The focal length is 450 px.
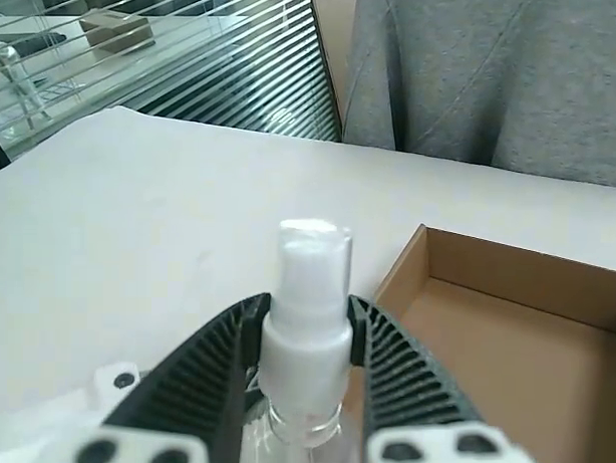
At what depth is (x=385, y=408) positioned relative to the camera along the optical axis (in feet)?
0.281

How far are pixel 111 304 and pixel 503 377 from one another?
0.287 metres

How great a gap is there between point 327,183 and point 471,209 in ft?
0.455

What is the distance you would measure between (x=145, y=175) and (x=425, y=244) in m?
0.331

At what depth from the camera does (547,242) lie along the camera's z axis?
34.6 cm

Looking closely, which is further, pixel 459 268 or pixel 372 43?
pixel 372 43

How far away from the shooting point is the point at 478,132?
469 millimetres

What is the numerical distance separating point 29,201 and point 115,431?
0.500 metres

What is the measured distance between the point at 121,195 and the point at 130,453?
447 mm

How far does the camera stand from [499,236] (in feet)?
1.175

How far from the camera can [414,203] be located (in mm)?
406

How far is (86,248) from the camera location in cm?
42.0

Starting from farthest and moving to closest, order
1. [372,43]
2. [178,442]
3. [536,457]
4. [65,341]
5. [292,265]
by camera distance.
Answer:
[372,43]
[65,341]
[536,457]
[292,265]
[178,442]

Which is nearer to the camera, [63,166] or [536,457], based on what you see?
[536,457]

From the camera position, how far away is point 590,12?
339mm

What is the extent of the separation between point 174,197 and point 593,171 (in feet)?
1.297

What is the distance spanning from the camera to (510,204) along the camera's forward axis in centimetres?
38.7

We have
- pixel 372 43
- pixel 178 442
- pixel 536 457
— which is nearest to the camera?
pixel 178 442

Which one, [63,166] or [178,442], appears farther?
[63,166]

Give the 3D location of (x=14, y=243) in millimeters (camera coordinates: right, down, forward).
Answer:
(-280, 12, 441)

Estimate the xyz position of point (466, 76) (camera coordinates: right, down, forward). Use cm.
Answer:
(15.3, -15.0, 43.6)

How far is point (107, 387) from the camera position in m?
0.131

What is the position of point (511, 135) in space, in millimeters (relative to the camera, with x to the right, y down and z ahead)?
(194, -92, 429)
